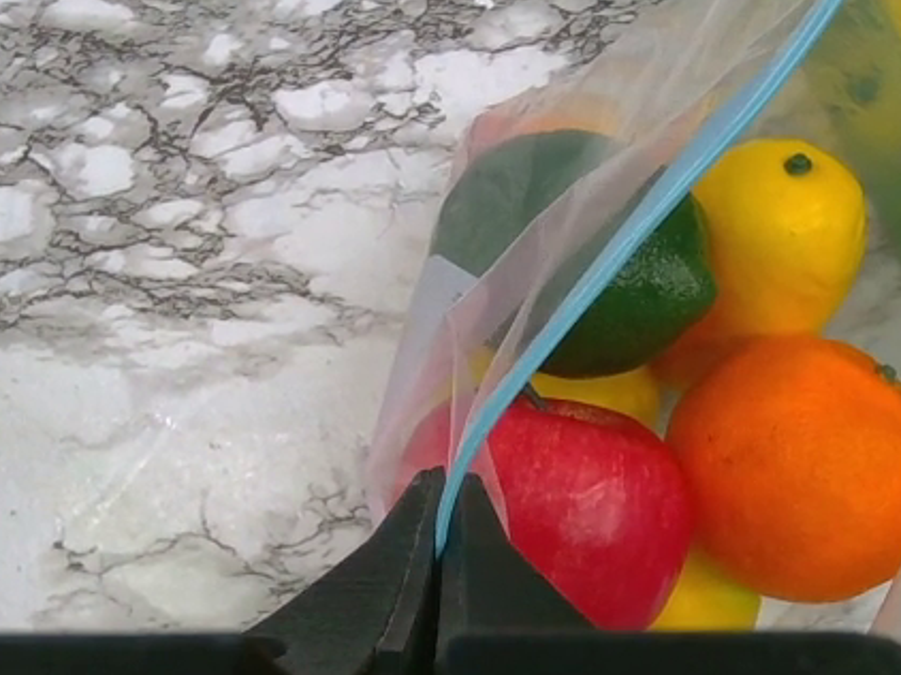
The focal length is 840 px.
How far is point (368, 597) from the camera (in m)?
0.09
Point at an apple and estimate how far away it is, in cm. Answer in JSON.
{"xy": [596, 490], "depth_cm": 19.7}
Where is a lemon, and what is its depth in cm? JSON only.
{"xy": [705, 599], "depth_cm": 24.1}
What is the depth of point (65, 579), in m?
0.30
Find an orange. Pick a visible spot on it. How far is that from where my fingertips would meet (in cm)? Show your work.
Where the fingertips would meet: at (449, 490), depth ≈ 14.9 cm
Orange: at (810, 453), depth ≈ 20.3 cm
Ahead = object depth − fingertip depth = 20.3 − 14.9 = 5.4 cm
Right of the fingertips ≈ 8.5 cm
Down from the fingertips ≈ -0.2 cm
Total distance = √(ahead² + right² + down²) = √(5.4² + 8.5² + (-0.2)²) = 10.1 cm
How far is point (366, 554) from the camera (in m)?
0.10
